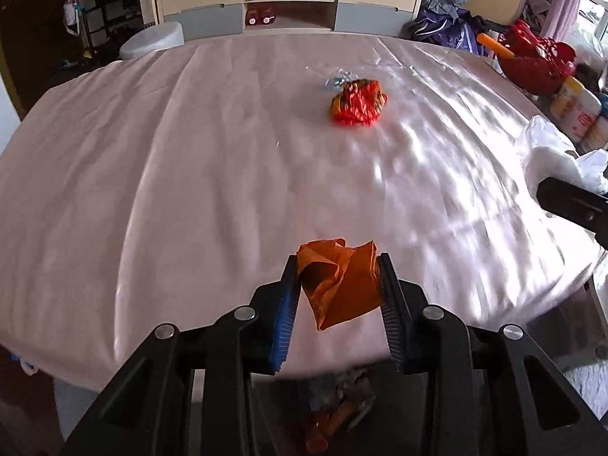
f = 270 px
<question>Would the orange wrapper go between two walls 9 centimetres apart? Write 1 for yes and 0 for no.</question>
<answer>1</answer>
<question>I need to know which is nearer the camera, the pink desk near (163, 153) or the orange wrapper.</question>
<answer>The orange wrapper.</answer>
